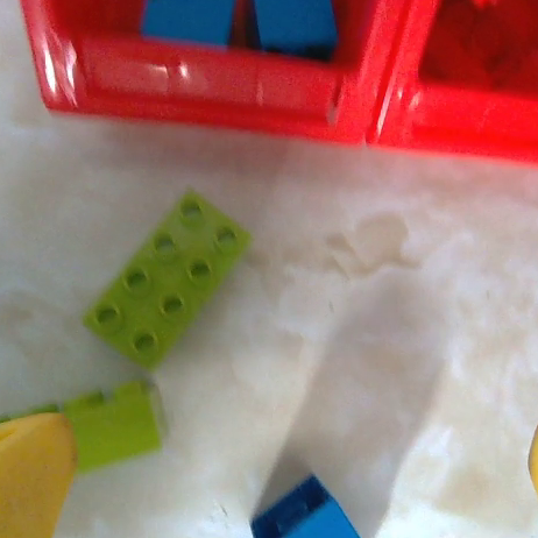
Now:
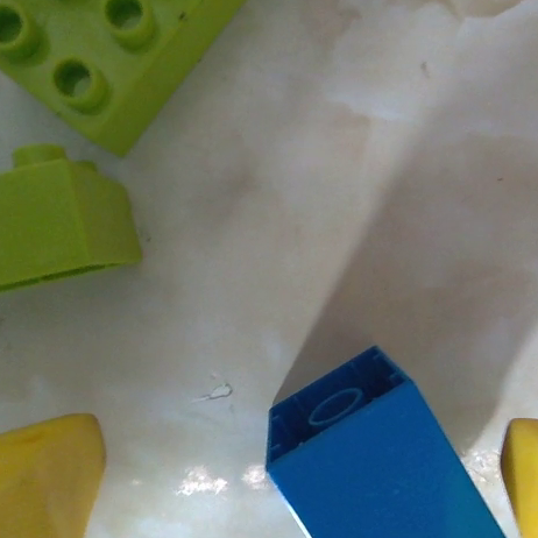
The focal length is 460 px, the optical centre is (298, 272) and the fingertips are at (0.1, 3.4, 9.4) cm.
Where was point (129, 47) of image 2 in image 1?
[174, 323]
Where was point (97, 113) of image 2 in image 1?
[155, 358]
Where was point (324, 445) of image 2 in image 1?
out of view
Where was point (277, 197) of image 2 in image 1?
[250, 387]
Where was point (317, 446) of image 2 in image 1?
out of view
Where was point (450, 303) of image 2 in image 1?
[354, 443]
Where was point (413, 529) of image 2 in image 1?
out of view
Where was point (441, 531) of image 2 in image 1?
out of view
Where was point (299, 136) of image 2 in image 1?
[262, 350]
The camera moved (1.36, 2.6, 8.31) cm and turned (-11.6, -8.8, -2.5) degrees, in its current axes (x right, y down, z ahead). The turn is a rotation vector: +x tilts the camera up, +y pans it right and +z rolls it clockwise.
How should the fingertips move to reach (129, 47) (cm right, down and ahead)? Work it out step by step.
Match in image 1: (174, 323)
Lens distortion: small
Without the rotation = (174, 323) rotated by (11.6, 8.8, 2.5) degrees = (248, 225)
Parallax in y = 225 - 47 = 178 px
Pixels from centre = 225 - 272 = -47 px
Depth = (focal length * move down - pixels from centre * move ahead) / parallax = (460 * 2.6 - (-47) * 8.31) / 178 = (1196 - (-390.57)) / 178 = 1586.57 / 178 = 8.9 cm
Right of the camera = (x - centre x) * depth / focal length = (129 - 298) * 8.9 / 460 = -3.3 cm
Down from the camera = (y - centre y) * depth / focal length = (47 - 272) * 8.9 / 460 = -4.4 cm
Offset = (right, down, depth) - fingertips = (-3.3, -4.4, 8.9) - (0.1, 3.4, 9.4) = (-3.4, -7.8, -0.5) cm
Between the fingers? no
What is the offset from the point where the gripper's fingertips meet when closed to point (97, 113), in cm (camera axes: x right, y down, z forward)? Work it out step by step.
Match in image 1: (155, 358)
Lens distortion: small
Without the rotation = (155, 358) rotated by (11.6, 8.8, 2.5) degrees = (230, 258)
Parallax in y = 258 - 113 = 145 px
Pixels from centre = 258 - 272 = -14 px
Depth = (focal length * move down - pixels from centre * move ahead) / parallax = (460 * 2.6 - (-14) * 8.31) / 145 = (1196 - (-116.34)) / 145 = 1312.34 / 145 = 9.1 cm
Right of the camera = (x - centre x) * depth / focal length = (97 - 298) * 9.1 / 460 = -4.0 cm
Down from the camera = (y - centre y) * depth / focal length = (113 - 272) * 9.1 / 460 = -3.1 cm
Offset = (right, down, depth) - fingertips = (-4.0, -3.1, 9.1) - (0.1, 3.4, 9.4) = (-4.1, -6.5, -0.3) cm
Between the fingers? no
